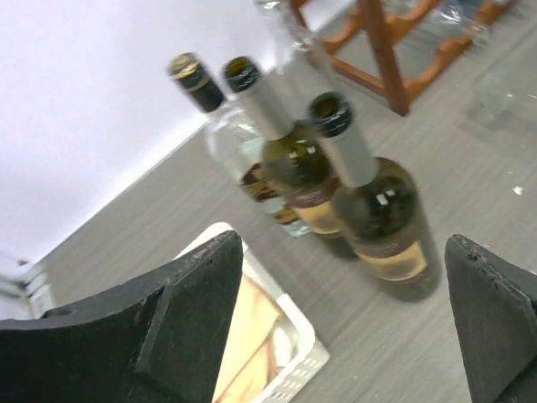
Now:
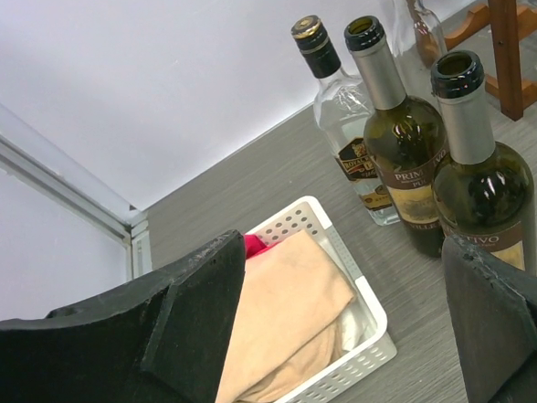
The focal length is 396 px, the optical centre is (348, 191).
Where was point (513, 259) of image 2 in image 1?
[414, 258]
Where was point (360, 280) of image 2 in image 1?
[281, 298]
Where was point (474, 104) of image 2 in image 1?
[350, 138]
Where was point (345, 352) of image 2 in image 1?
[281, 368]
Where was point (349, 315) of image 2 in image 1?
[278, 333]
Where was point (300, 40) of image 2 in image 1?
[179, 80]
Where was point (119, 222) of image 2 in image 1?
[9, 282]
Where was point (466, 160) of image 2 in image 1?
[353, 184]
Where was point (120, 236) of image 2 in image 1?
[13, 296]
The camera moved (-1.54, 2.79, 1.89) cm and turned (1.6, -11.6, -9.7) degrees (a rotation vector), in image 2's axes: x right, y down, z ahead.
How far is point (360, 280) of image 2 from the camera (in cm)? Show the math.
Same point in image 1: (281, 298)
Lens distortion: small
Without the rotation = (281, 298) rotated by (-1.6, 11.6, 9.7) degrees = (343, 302)
Shift in y = 302 - 280 = 22 px
Pixels from centre = 302 - 191 = 111 px
Depth = (focal length × move down - pixels from centre × move ahead) / shift = (396 × 2.79 - 111 × 1.89) / 22 = (1104.84 - 209.79) / 22 = 895.05 / 22 = 40.7 cm
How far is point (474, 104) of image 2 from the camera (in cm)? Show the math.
Same point in image 1: (350, 138)
Lens distortion: small
Without the rotation = (350, 138) rotated by (-1.6, 11.6, 9.7) degrees = (439, 156)
Shift in y = 156 - 104 = 52 px
Pixels from centre = 156 - 191 = -35 px
Depth = (focal length × move down - pixels from centre × move ahead) / shift = (396 × 2.79 - (-35) × 1.89) / 52 = (1104.84 - (-66.15)) / 52 = 1170.99 / 52 = 22.5 cm
